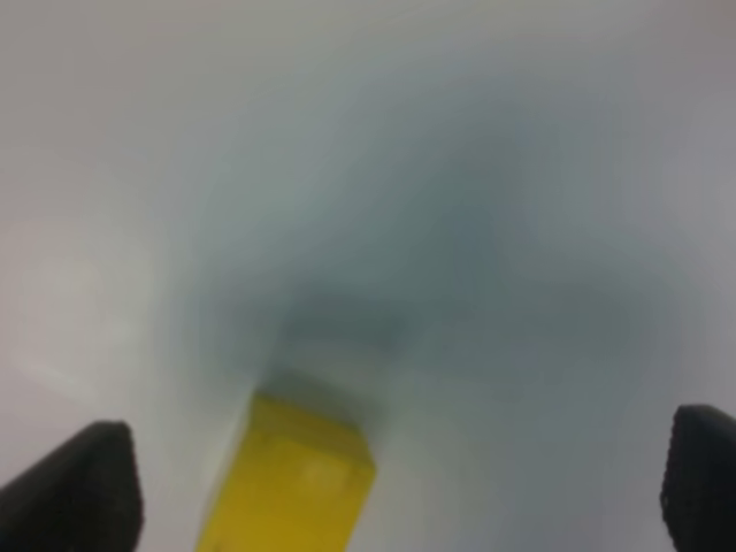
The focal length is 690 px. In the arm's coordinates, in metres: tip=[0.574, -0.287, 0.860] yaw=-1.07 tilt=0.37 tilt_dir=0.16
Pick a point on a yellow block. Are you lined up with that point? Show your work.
Yellow block: pixel (303, 472)
Where the gripper would land: (335, 356)
Error right in the image ≈ -0.013 m
Error up in the image ≈ -0.026 m
Image right, in the arm's axes = (cos(yaw), sin(yaw)) = (cos(-1.07), sin(-1.07)) = (0.480, -0.877)
Image up, in the arm's axes = (-sin(yaw), cos(yaw)) = (0.877, 0.480)
Move = error right * image right + error up * image up = -0.013 * (0.480, -0.877) + (-0.026) * (0.877, 0.480) = (-0.029, -0.001) m
Goal = tip + move = (0.574, -0.287) + (-0.029, -0.001) = (0.545, -0.288) m
Length of the move = sqrt((-0.029)^2 + (-0.001)^2) = 0.029 m
Lined up (within 0.02 m)? 0.029 >= 0.02, so no
